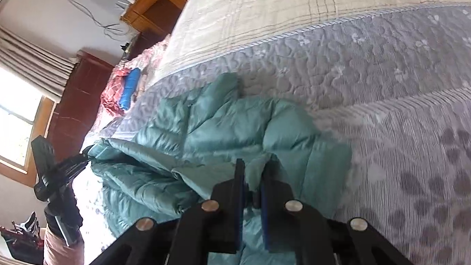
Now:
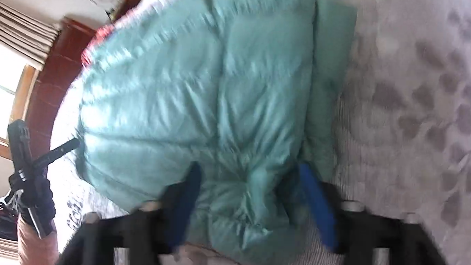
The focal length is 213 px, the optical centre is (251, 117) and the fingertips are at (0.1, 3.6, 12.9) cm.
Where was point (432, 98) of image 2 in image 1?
[404, 220]
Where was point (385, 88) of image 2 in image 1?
[367, 214]
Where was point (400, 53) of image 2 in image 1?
[385, 183]
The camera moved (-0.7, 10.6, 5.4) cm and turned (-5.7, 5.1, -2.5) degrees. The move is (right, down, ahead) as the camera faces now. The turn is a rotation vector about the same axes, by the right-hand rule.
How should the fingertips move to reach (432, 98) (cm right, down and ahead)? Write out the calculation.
In image 1: (404, 220)
Lens distortion: too large to triangulate
Estimated depth ≈ 11.6 cm
Right of the camera ≈ 13.6 cm
Down from the camera ≈ -1.5 cm
Offset = (right, down, depth) - fingertips = (13.6, -1.5, 11.6) - (0.1, 3.6, 12.9) = (13.5, -5.1, -1.3) cm
Is that point where the fingertips would close? no
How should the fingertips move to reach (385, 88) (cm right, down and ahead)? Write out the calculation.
In image 1: (367, 214)
Lens distortion: too large to triangulate
Estimated depth ≈ 13.8 cm
Right of the camera ≈ 10.2 cm
Down from the camera ≈ -2.2 cm
Offset = (right, down, depth) - fingertips = (10.2, -2.2, 13.8) - (0.1, 3.6, 12.9) = (10.1, -5.8, 0.9) cm
Is that point where the fingertips would close? no
